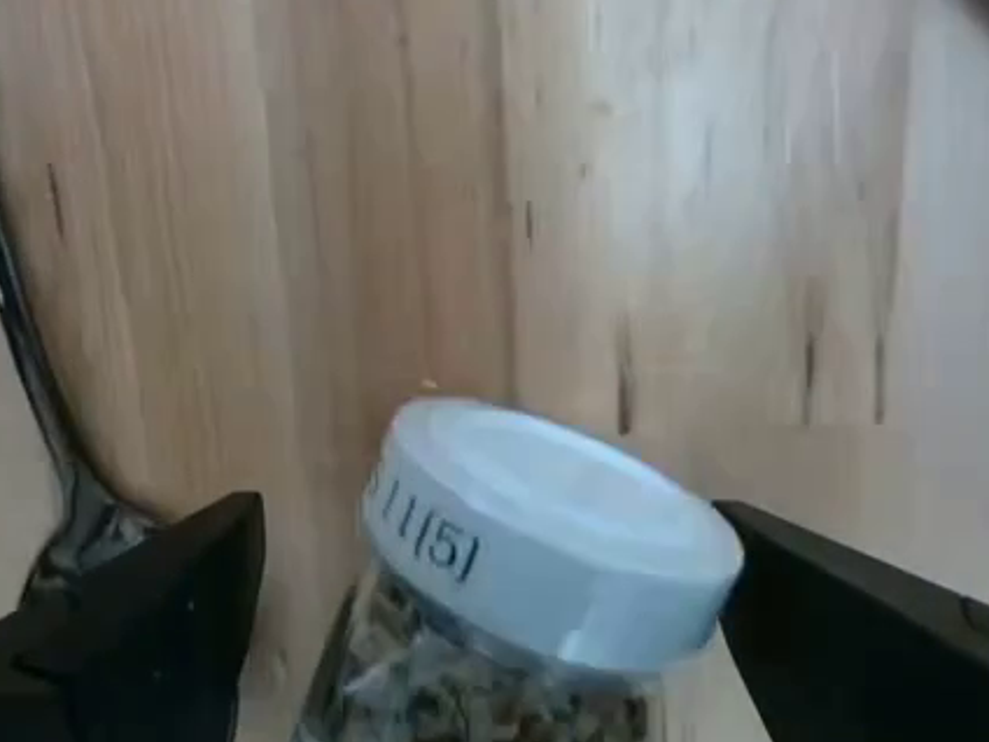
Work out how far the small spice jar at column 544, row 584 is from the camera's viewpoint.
79 mm
